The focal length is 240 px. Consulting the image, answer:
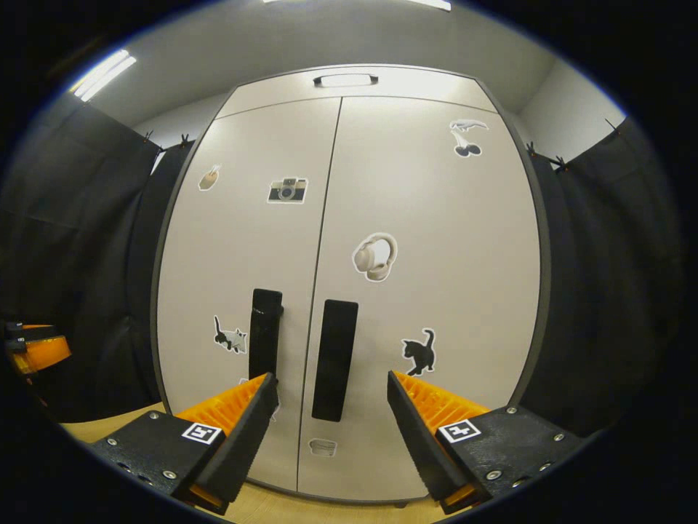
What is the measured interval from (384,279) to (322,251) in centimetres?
7.4

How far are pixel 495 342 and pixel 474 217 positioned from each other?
0.515ft

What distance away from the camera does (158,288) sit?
0.277 meters

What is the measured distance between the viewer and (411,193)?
246 mm

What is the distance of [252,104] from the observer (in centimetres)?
31.8

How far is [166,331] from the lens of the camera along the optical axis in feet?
0.853

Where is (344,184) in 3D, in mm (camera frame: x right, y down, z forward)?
(-4, -102, 258)

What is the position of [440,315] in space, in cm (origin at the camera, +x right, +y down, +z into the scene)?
(9.5, 6.1, 22.1)

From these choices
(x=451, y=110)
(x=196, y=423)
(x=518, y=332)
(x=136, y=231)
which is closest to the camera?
(x=196, y=423)

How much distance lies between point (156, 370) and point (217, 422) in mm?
363

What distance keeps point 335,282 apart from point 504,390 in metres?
0.255

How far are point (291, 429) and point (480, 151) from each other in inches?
18.66

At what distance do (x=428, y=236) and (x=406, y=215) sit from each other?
0.035 m

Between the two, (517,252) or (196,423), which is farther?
(517,252)

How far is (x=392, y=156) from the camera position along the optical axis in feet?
0.842

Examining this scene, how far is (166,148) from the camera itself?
93.7cm

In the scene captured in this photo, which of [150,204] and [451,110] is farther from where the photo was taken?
[150,204]

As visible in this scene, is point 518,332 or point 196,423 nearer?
point 196,423

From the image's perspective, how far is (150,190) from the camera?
0.806 metres

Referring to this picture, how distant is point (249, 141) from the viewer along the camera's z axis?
29.4 cm

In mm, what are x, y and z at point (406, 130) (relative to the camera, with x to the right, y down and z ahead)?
(81, -200, 261)

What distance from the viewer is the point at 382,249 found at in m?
0.240

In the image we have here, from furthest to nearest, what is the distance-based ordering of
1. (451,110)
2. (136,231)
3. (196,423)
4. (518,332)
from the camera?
(136,231) → (451,110) → (518,332) → (196,423)
